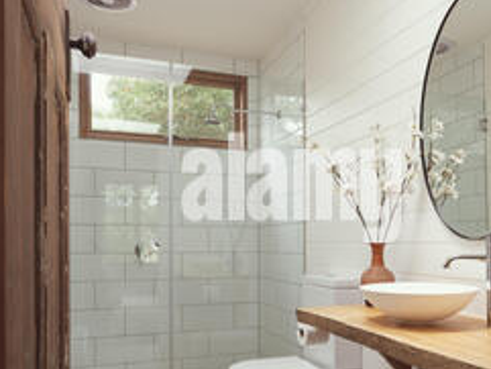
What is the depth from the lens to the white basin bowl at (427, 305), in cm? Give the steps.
Edges: (361, 291), (478, 291)
True span across the view ~ 35.9 cm
Span in pixels = 478 - 361 = 117 px
Focal length ~ 530 px
Depth = focal length * true span / span in pixels = 530 * 35.9 / 117 = 162.6 cm
